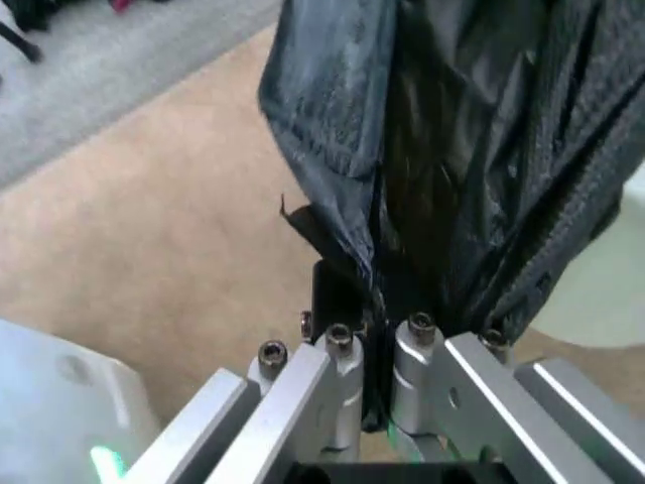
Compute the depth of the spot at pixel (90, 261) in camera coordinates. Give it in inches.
21.3 in from the camera.
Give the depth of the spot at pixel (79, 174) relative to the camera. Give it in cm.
Roughly 60.6 cm from the viewpoint.
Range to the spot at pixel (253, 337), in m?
That's 0.488 m.
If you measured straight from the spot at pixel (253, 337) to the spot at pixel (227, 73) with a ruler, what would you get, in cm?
roughly 45.0 cm
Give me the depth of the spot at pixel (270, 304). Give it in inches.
Its depth is about 20.0 in.
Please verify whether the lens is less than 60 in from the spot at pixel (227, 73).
yes
